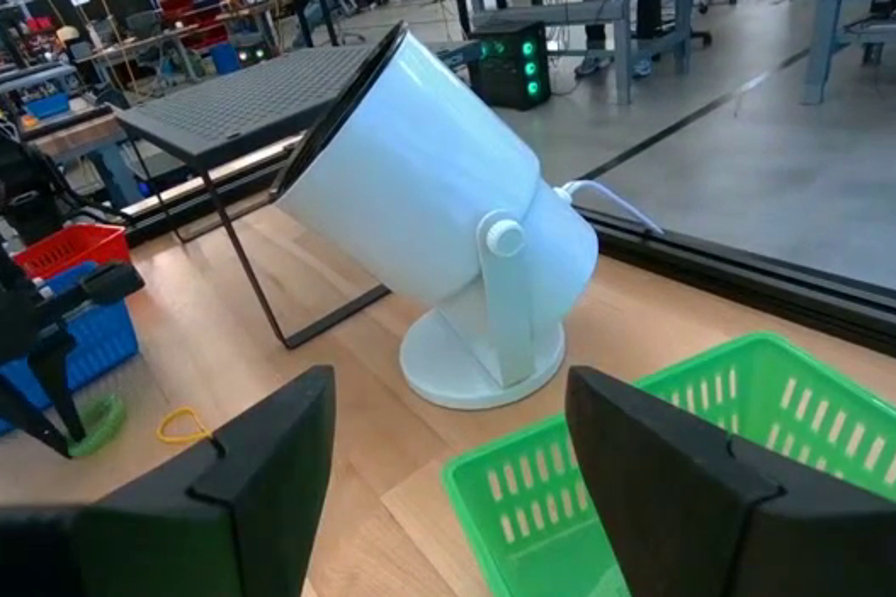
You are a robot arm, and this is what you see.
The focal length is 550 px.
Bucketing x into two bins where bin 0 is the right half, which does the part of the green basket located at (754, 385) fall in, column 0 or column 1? Column 0.
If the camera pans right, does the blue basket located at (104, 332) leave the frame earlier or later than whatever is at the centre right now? Earlier.
